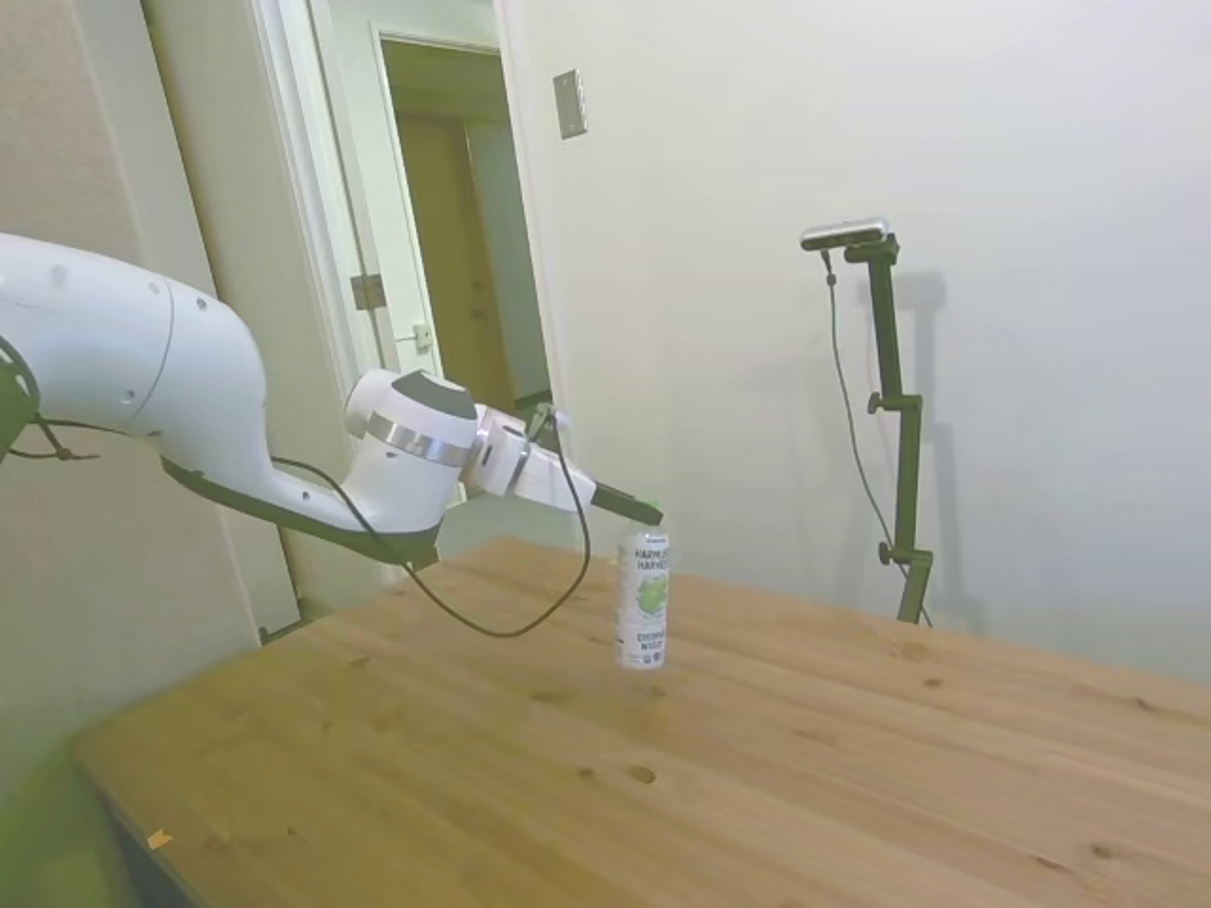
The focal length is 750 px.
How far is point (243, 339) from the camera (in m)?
0.525
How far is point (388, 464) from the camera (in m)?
0.673
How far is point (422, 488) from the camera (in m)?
0.682
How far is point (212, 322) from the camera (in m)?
0.506
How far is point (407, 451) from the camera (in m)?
0.671
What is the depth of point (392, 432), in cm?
67.2
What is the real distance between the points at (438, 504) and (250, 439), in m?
0.192
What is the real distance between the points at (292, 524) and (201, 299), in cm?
19.5
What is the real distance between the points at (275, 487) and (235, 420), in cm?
7.5
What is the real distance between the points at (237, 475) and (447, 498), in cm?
20.0
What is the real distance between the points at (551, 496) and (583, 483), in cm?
3.4
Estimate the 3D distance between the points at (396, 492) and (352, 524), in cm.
4.7
